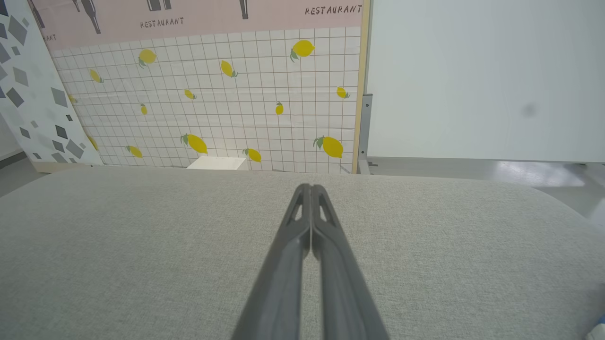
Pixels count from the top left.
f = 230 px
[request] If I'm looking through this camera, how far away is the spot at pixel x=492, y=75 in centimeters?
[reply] 84.8 centimeters
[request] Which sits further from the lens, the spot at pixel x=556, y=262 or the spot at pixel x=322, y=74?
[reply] the spot at pixel x=322, y=74
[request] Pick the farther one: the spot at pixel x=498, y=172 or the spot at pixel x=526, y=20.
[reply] the spot at pixel x=498, y=172
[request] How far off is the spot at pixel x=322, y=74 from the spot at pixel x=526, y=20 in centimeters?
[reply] 71.4 centimeters
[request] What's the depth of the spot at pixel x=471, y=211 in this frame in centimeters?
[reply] 32.7 centimeters
